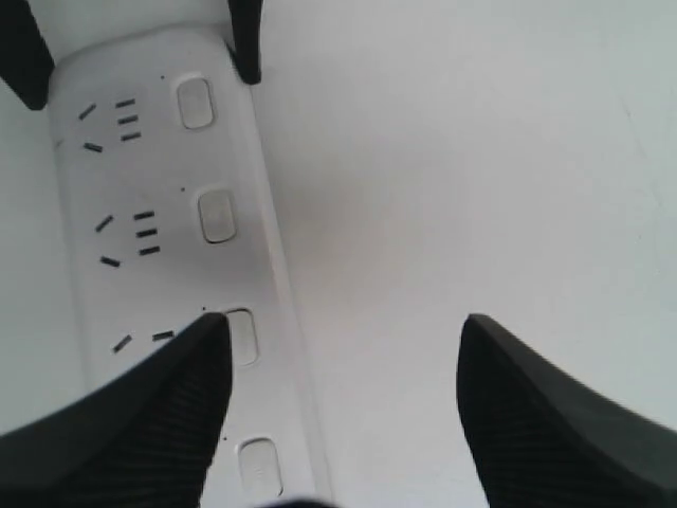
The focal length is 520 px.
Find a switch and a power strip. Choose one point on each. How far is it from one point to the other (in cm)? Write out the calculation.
Switch: at (217, 219), depth ≈ 18.2 cm
Power strip: at (172, 233), depth ≈ 18.2 cm
Offset in the image plane ≈ 1.6 cm
Depth offset = 18.2 − 18.2 = 0.0 cm
Straight-line distance = √(offset in the image plane² + depth offset²) = √(1.6² + 0.0²) = 1.6 cm
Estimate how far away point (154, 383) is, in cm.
8.4
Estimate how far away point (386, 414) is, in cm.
19.2
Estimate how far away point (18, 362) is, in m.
0.21
